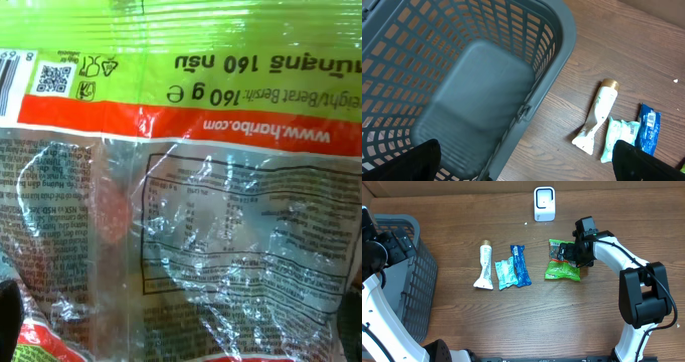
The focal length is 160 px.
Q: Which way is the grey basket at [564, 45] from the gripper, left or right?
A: right
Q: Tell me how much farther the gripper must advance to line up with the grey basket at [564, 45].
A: 127mm
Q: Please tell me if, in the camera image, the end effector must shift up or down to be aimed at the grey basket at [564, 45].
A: up
